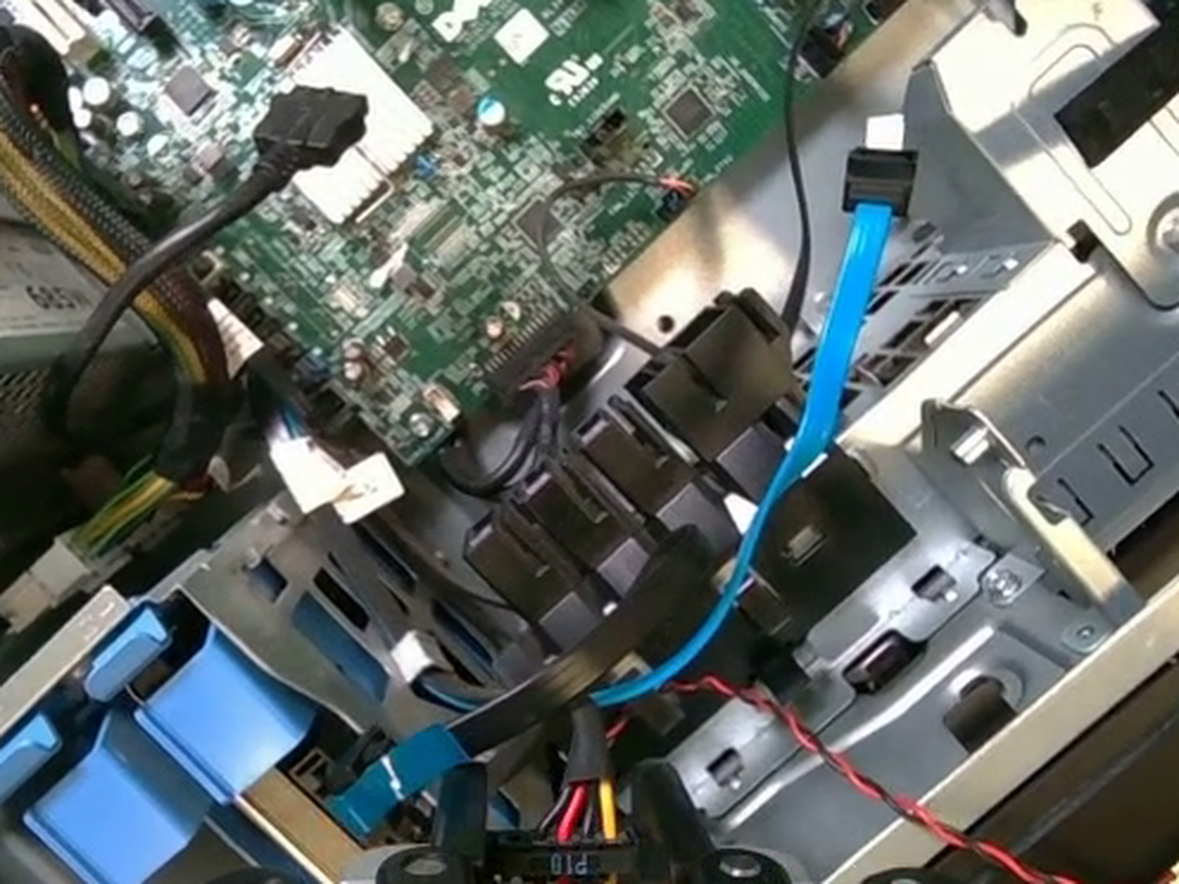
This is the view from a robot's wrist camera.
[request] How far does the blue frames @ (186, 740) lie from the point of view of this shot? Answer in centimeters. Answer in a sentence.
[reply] Seen from the camera, the blue frames @ (186, 740) lies at a depth of 18.1 cm.
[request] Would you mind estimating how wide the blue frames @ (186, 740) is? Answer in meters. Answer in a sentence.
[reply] The blue frames @ (186, 740) has a width of 0.035 m.
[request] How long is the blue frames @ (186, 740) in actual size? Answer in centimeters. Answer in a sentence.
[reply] The estimate for the length of the blue frames @ (186, 740) is 5.4 cm.
